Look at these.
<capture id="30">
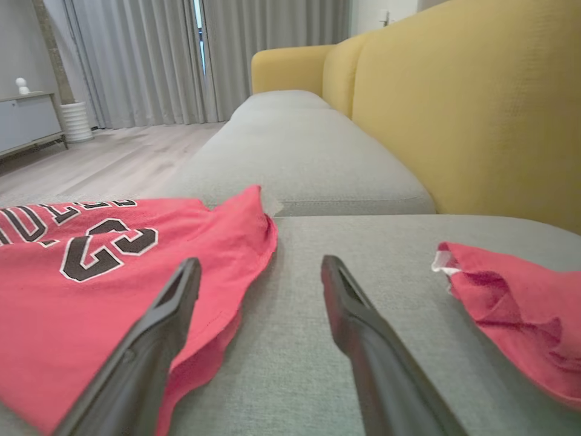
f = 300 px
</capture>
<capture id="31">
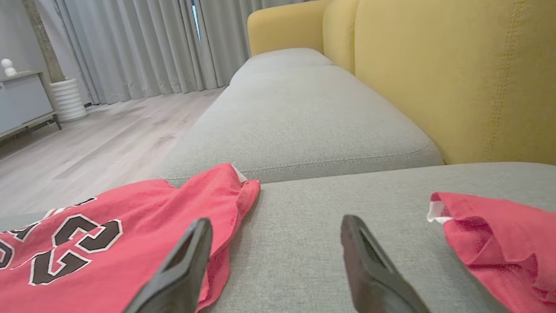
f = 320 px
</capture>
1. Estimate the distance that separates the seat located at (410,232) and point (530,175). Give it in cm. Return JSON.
{"answer_cm": 22.4}
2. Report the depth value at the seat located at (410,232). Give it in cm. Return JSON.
{"answer_cm": 28.0}
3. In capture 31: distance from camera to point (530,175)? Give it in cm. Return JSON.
{"answer_cm": 38.9}
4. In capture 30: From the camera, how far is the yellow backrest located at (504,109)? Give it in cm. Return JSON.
{"answer_cm": 47.7}
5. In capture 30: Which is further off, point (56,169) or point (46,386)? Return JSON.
{"answer": "point (56,169)"}
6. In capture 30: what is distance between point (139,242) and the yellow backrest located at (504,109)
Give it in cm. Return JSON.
{"answer_cm": 53.3}
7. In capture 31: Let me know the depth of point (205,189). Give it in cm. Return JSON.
{"answer_cm": 35.8}
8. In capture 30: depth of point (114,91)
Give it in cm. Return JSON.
{"answer_cm": 325.8}
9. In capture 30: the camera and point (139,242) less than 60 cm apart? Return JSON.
{"answer": true}
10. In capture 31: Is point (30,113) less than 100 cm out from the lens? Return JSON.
{"answer": false}
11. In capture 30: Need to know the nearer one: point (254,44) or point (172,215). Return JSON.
{"answer": "point (172,215)"}
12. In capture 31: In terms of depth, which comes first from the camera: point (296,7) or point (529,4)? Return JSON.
{"answer": "point (529,4)"}
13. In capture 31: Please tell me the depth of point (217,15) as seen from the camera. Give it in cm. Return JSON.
{"answer_cm": 338.5}
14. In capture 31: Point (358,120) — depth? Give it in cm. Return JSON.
{"answer_cm": 67.7}
